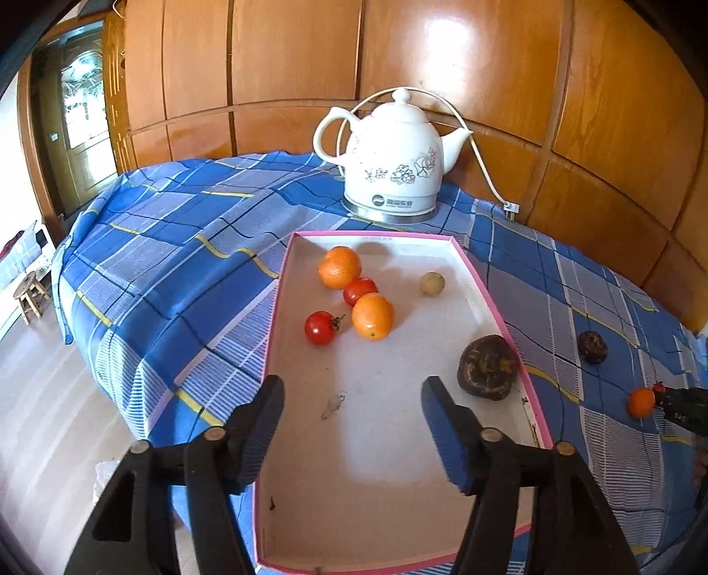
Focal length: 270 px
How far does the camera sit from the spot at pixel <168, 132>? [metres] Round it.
I'd estimate 0.67 m.
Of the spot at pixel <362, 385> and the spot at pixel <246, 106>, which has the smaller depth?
The spot at pixel <362, 385>.
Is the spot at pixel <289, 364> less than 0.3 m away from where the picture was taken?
Yep
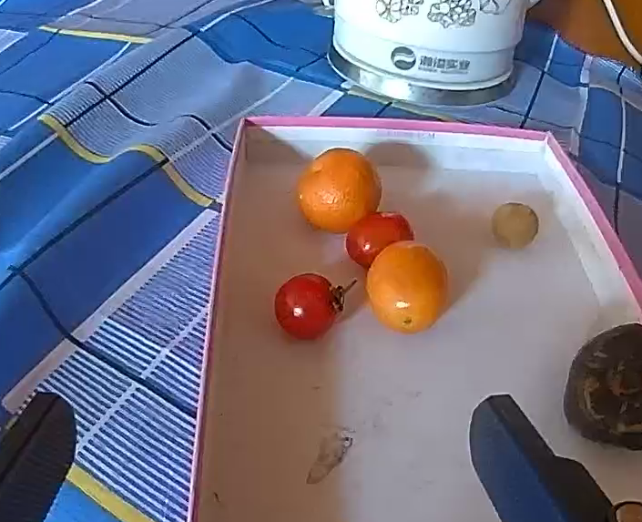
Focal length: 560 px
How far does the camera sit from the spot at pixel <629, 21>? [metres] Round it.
I'd estimate 0.46 m.
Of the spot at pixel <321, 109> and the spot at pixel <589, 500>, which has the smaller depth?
The spot at pixel <589, 500>.
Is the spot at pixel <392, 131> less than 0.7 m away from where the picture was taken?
Yep
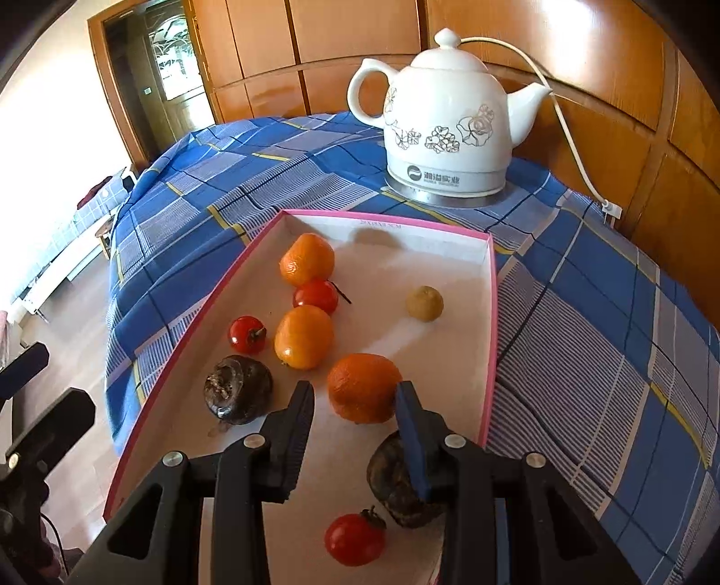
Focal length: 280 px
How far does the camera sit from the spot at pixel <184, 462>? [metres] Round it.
I'd estimate 0.06 m.
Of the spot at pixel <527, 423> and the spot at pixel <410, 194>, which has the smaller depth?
The spot at pixel <527, 423>.
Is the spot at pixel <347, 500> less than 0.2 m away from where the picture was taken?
Yep
